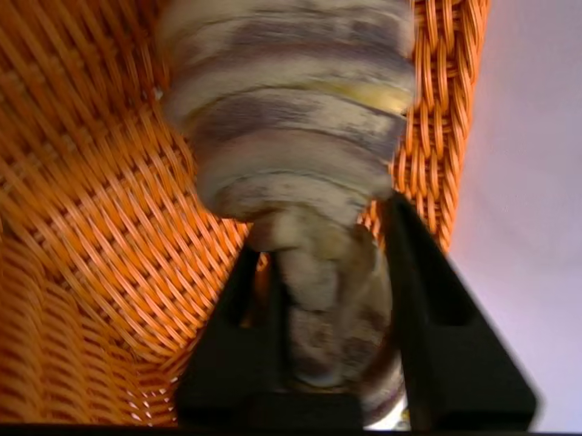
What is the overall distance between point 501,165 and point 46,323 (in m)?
0.202

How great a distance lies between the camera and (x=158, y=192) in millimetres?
158

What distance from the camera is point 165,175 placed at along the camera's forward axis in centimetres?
15.7

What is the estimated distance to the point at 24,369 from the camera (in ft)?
0.342

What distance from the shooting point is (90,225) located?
5.63 inches

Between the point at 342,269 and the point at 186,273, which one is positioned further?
the point at 186,273

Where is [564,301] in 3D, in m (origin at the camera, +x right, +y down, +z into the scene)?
(0.176, 0.054, 0.248)

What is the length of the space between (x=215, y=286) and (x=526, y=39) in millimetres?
173

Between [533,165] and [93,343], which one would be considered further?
[533,165]

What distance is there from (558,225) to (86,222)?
0.738ft

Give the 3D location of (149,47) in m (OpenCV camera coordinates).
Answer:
(-0.047, -0.057, 0.131)

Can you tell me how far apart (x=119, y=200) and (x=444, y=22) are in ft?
0.429

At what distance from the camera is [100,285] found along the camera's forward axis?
6.10 inches

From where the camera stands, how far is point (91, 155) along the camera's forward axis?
0.436ft

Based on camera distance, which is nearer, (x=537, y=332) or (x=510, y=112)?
(x=510, y=112)

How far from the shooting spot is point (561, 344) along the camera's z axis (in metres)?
0.282

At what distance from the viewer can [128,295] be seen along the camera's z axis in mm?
166
